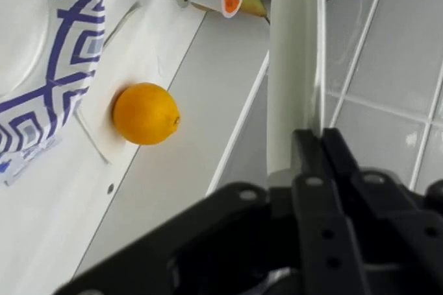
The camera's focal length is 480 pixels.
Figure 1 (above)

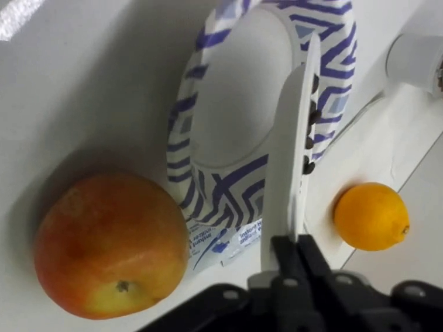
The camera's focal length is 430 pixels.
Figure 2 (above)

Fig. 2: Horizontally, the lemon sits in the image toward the right.
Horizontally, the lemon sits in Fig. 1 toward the left.
